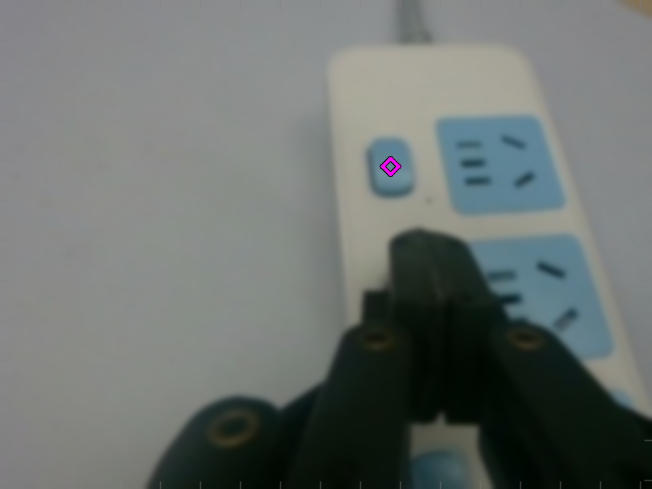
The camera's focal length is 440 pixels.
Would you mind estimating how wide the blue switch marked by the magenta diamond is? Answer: 1.2 cm
